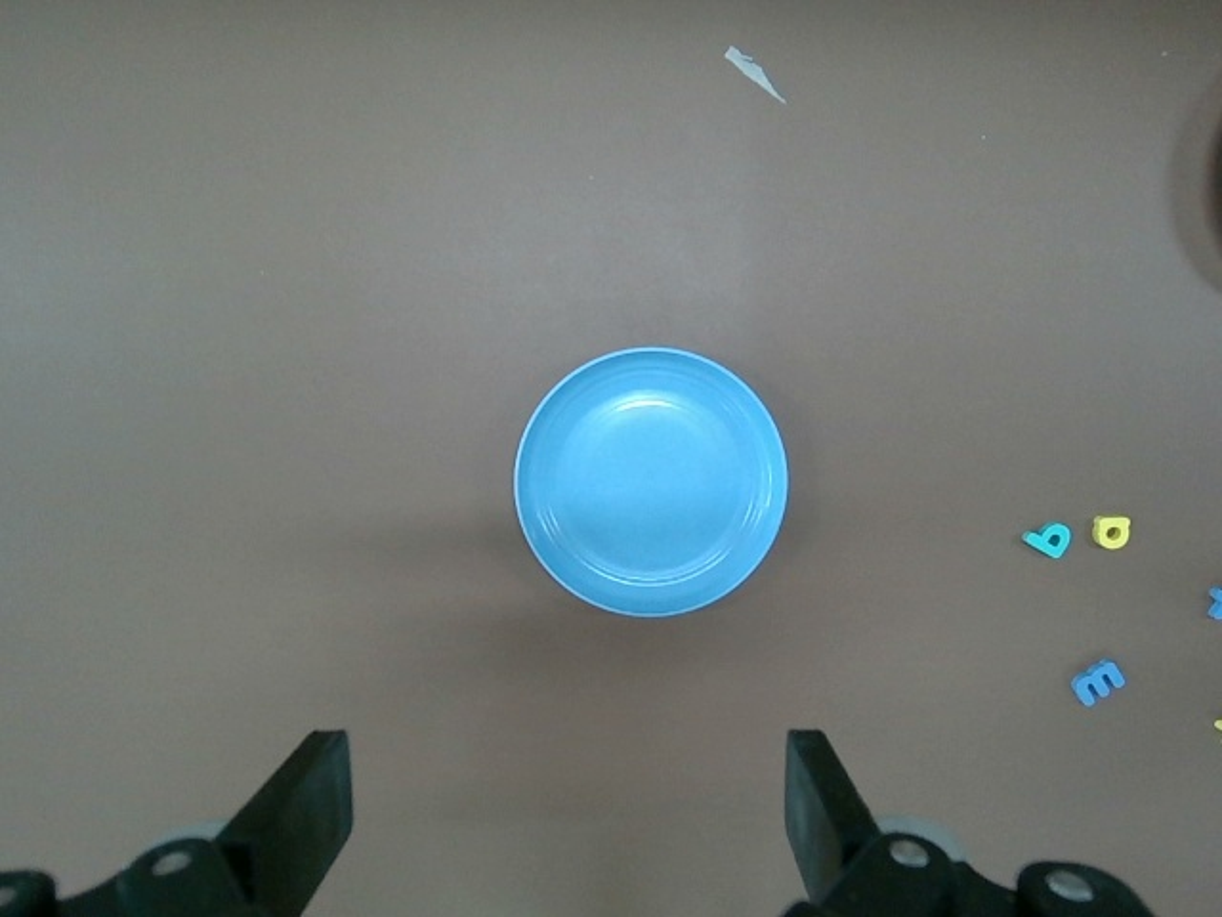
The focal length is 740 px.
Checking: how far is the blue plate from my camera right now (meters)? Depth: 0.553 m.
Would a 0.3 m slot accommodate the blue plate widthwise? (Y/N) Y
